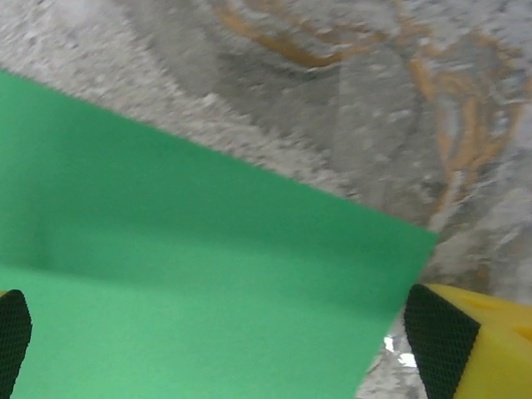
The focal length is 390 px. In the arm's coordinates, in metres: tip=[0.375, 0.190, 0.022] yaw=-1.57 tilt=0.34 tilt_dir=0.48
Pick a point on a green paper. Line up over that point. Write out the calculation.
Green paper: pixel (141, 268)
Going straight down, the gripper lands at: (221, 290)
Gap right in the picture: about -0.022 m
Gap up in the picture: about 0.005 m
Picture right, in the arm's axes = (cos(yaw), sin(yaw)) = (cos(-1.57), sin(-1.57)) = (0.001, -1.000)
Picture up, in the arm's axes = (-sin(yaw), cos(yaw)) = (1.000, 0.001)
Move = gap right * picture right + gap up * picture up = -0.022 * (0.001, -1.000) + 0.005 * (1.000, 0.001) = (0.005, 0.022) m
New position = tip + move = (0.375, 0.190) + (0.005, 0.022) = (0.380, 0.212) m
Length of the move = sqrt(0.005^2 + 0.022^2) = 0.023 m
Lined up already (within 0.02 m)? 0.023 >= 0.02, so no
